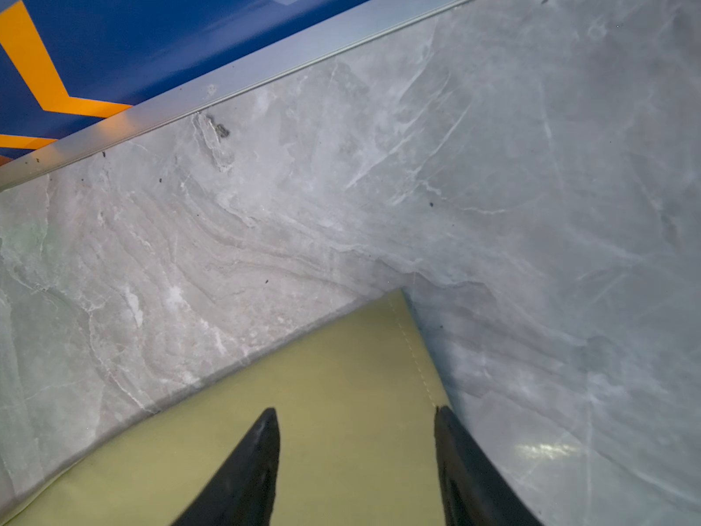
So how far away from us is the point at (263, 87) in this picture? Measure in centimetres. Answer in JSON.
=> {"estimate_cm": 16.0}
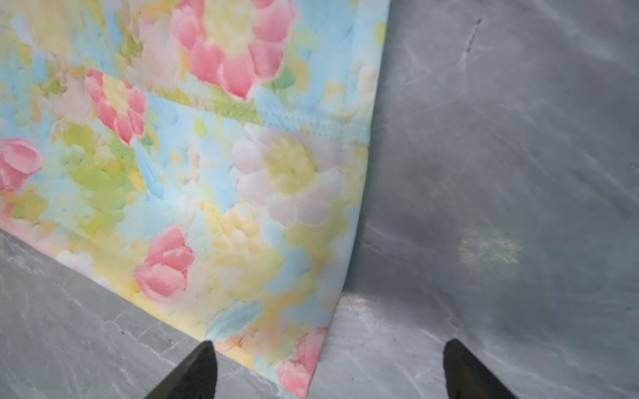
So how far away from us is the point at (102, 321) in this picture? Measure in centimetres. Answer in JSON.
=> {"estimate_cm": 17.6}
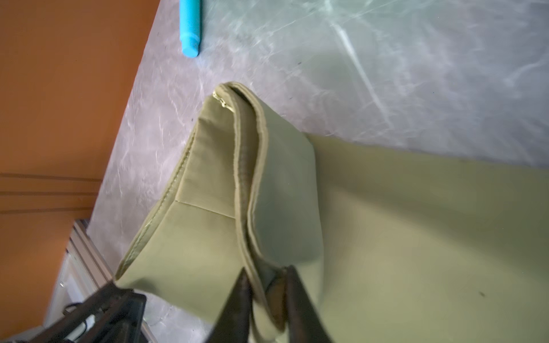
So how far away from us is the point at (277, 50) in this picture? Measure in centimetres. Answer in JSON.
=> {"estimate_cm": 25.6}
